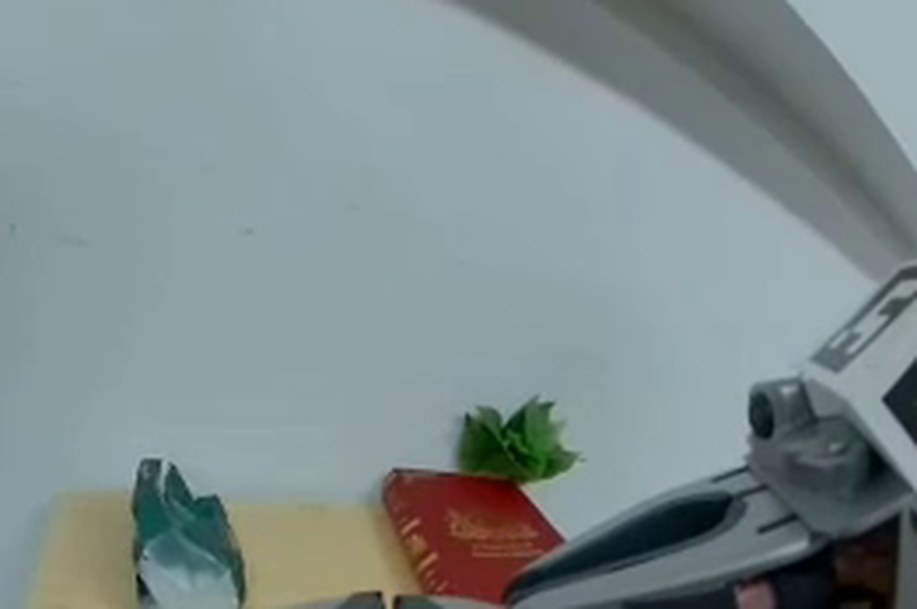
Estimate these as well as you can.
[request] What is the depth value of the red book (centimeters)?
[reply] ~53.6 cm
